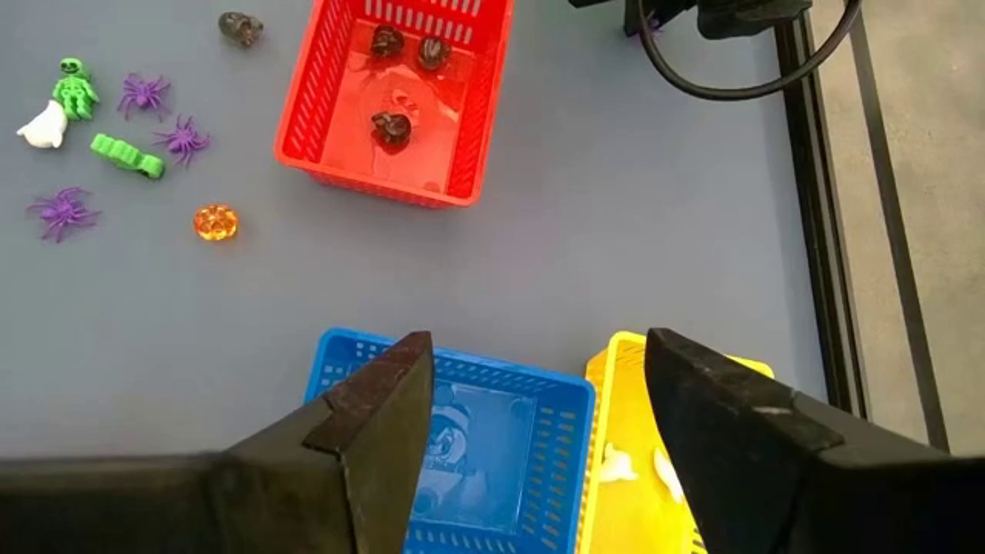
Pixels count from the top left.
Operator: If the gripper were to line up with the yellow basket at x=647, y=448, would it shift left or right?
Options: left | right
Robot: right
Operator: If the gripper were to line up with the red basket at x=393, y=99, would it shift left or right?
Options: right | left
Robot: left
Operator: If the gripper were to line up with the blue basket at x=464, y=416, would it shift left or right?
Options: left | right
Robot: left
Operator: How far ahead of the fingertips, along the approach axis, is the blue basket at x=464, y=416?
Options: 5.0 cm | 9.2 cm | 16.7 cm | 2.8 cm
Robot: 16.7 cm
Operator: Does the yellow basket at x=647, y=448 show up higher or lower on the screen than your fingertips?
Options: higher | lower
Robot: lower
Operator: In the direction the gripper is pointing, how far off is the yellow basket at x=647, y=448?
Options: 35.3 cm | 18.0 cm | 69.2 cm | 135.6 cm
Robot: 18.0 cm
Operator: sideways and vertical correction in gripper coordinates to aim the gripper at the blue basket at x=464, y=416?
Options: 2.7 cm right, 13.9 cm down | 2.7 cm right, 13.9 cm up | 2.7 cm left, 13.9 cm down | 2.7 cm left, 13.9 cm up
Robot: 2.7 cm left, 13.9 cm down
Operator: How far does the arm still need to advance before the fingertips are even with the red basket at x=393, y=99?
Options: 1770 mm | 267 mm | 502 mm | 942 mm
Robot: 267 mm
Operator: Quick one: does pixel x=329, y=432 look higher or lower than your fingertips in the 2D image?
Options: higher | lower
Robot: lower
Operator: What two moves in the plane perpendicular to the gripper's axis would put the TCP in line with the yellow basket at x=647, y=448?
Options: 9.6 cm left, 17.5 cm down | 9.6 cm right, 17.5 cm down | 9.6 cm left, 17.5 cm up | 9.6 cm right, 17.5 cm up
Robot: 9.6 cm right, 17.5 cm down
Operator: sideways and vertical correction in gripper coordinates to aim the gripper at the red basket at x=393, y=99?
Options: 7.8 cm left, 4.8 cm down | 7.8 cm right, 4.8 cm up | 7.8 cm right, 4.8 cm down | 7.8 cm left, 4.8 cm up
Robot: 7.8 cm left, 4.8 cm up
